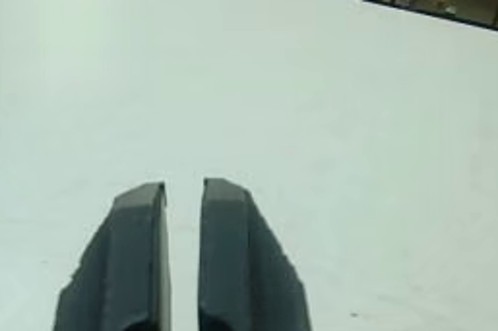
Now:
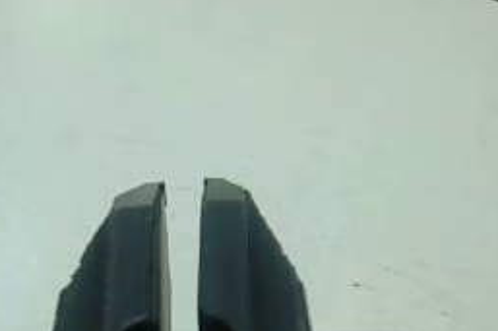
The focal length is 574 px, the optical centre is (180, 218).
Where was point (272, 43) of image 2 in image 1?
[268, 83]
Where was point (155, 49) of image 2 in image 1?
[157, 95]
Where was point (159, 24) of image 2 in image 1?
[160, 71]
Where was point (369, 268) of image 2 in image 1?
[366, 296]
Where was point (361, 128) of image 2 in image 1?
[356, 161]
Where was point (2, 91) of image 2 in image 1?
[13, 144]
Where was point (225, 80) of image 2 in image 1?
[224, 121]
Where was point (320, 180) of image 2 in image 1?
[317, 214]
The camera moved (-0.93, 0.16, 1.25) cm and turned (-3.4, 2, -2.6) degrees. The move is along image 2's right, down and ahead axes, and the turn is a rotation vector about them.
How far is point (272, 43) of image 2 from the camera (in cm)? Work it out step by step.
In image 1: (268, 83)
Lens distortion: small
With the camera's turn undone = (268, 83) rotated by (3.4, -2, 2.6) degrees = (256, 51)
Parallax in x = 256 - 272 = -16 px
Pixels from centre = 256 - 180 = 76 px
Depth = (focal length × move right - pixels from centre × move ahead) / parallax = (574 × (-0.93) - 76 × 1.25) / (-16) = (-533.82 - 95) / (-16) = -628.82 / (-16) = 39.3 cm
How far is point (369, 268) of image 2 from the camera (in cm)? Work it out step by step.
In image 1: (366, 296)
Lens distortion: small
With the camera's turn undone = (366, 296) rotated by (3.4, -2, 2.6) degrees = (340, 269)
Parallax in x = 340 - 369 = -29 px
Pixels from centre = 340 - 180 = 160 px
Depth = (focal length × move right - pixels from centre × move ahead) / parallax = (574 × (-0.93) - 160 × 1.25) / (-29) = (-533.82 - 200) / (-29) = -733.82 / (-29) = 25.3 cm
